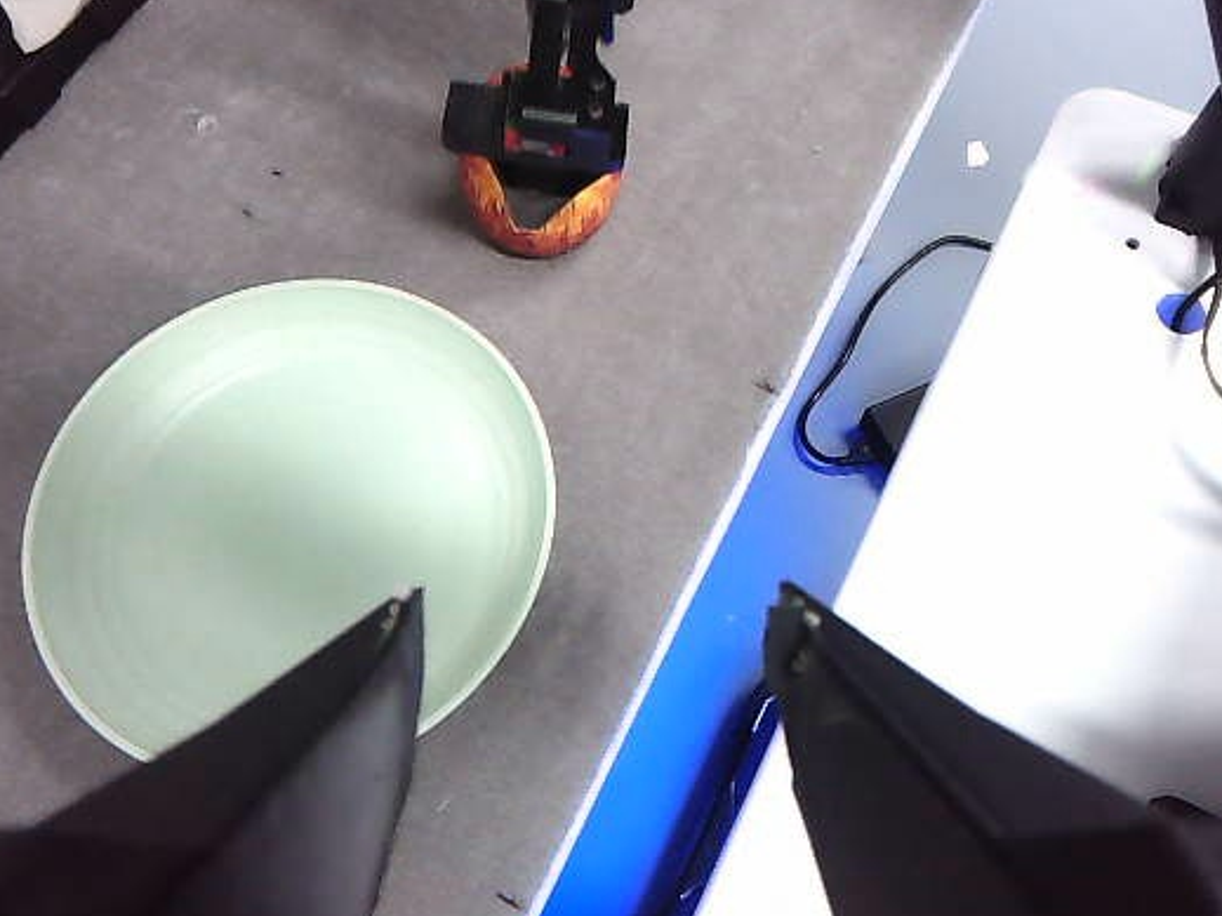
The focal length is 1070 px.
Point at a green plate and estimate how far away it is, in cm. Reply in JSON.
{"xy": [311, 450], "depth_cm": 44.3}
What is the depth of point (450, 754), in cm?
39.4
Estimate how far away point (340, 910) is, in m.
0.10
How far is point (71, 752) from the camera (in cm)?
39.7
